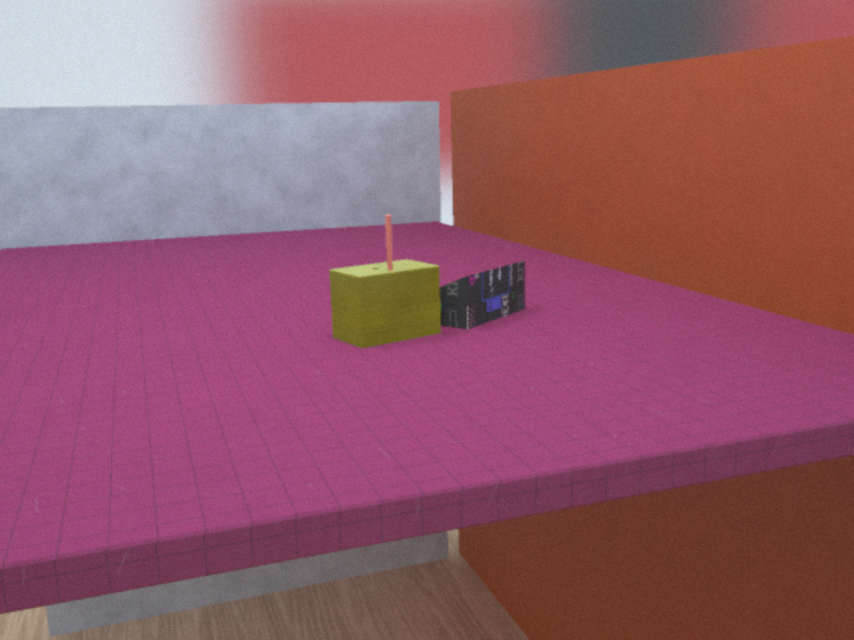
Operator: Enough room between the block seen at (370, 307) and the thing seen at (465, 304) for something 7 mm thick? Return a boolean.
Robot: True
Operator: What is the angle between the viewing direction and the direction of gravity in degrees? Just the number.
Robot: 77
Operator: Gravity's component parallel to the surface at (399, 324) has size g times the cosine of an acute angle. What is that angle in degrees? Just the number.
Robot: 0
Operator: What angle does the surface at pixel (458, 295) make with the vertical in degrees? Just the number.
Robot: 0
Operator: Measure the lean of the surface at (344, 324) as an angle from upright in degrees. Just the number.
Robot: 0
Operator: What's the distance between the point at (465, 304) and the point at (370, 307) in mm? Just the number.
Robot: 125
